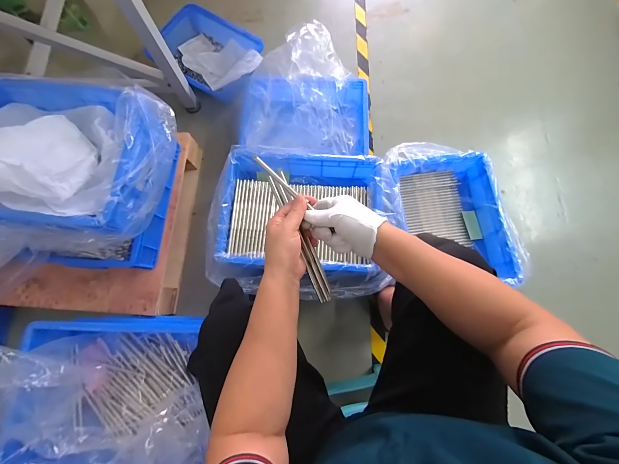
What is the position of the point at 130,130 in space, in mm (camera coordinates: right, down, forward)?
(-384, -218, 601)

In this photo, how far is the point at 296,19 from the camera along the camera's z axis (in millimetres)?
1104

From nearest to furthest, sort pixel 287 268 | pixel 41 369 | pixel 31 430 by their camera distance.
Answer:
pixel 287 268, pixel 41 369, pixel 31 430

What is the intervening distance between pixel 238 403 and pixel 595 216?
1202mm

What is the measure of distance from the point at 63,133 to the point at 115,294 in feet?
1.381

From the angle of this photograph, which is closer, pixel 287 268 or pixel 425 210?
pixel 287 268

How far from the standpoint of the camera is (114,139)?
607mm

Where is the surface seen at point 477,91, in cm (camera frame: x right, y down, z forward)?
(59.8, -50.1, 99.7)

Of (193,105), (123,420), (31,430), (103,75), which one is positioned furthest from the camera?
(103,75)

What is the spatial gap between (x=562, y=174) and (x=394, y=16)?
887 millimetres

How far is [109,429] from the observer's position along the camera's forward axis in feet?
1.870

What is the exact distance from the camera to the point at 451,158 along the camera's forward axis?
85.2 cm

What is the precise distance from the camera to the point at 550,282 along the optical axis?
105.8 centimetres

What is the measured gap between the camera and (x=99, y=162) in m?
0.623

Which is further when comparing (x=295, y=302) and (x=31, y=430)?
(x=31, y=430)

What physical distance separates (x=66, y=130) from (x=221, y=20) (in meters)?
0.715

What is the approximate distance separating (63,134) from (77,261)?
0.960ft

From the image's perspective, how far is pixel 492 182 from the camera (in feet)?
2.742

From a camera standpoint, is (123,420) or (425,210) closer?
(123,420)

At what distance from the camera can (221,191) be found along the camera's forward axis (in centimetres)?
72.6

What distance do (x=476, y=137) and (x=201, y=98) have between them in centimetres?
102.8

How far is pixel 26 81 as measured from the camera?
614mm

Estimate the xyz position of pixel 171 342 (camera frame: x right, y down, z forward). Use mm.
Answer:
(-310, 250, 630)
